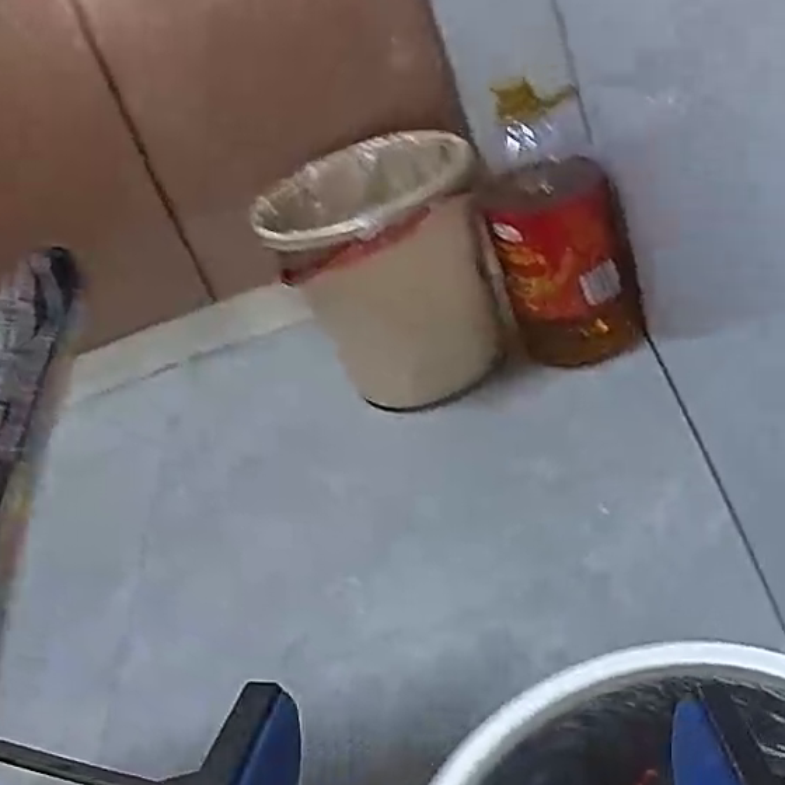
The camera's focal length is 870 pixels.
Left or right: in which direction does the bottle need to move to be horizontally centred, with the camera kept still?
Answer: left
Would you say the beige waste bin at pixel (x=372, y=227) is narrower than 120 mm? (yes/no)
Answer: no
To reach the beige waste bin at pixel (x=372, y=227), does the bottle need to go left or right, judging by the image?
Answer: left
